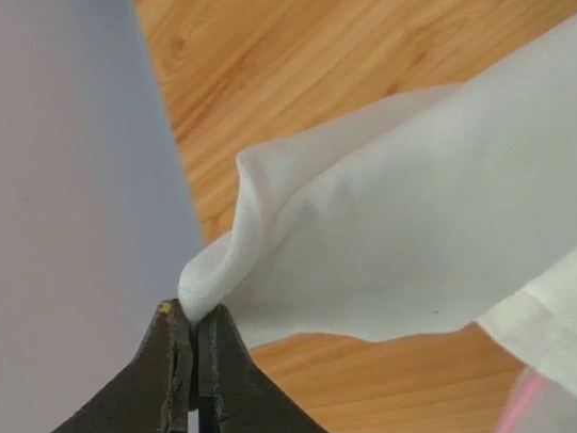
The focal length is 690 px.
Could you estimate how far point column 46, row 381 is from the camera? (Unit: meters)
Answer: ~0.420 metres
Which is the closer of the two, point column 236, row 337 or point column 332, row 419?
Answer: Point column 236, row 337
From where this photo was taken, how far away is point column 137, row 25? (Unit: meters)
Answer: ~0.576 metres
how far away is point column 247, row 318 from the camera in this shot
(Unit: meters)
Answer: ~0.149 metres
Which is nearest the camera out of point column 177, row 230 and point column 486, row 368?
Answer: Point column 486, row 368
